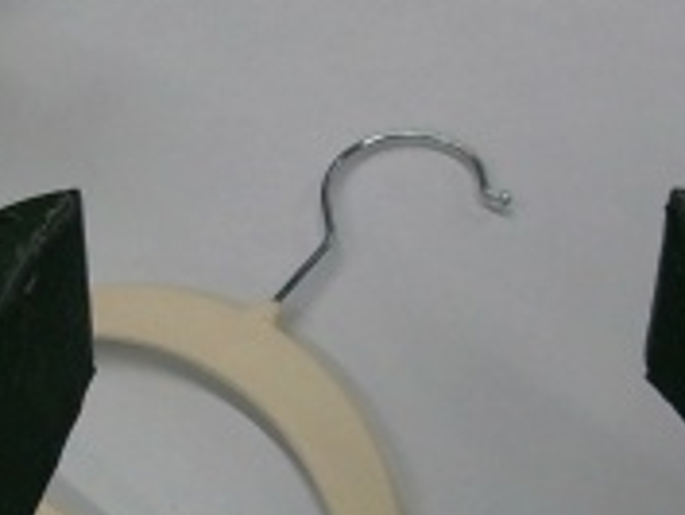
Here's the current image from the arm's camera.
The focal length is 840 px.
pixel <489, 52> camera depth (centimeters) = 28
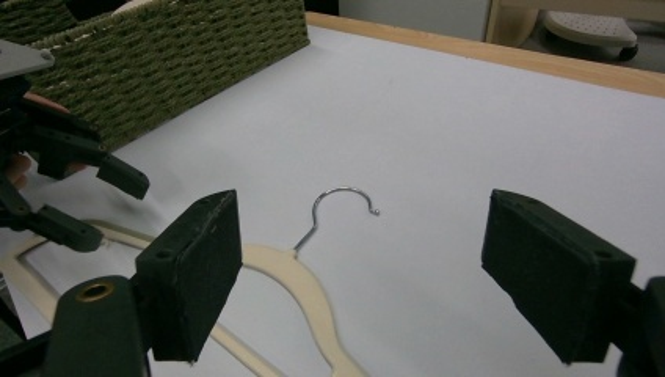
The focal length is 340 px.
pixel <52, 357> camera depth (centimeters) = 5
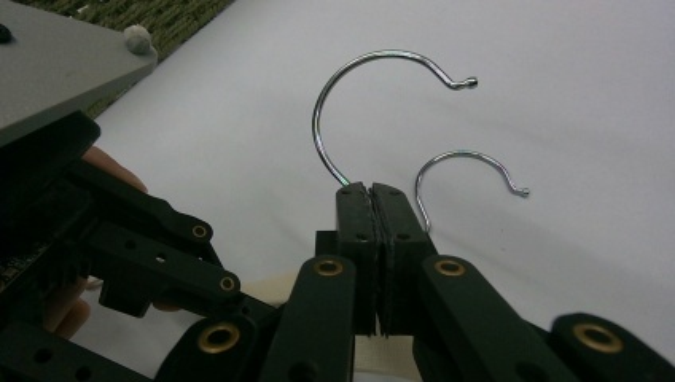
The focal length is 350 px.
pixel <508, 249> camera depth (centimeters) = 16
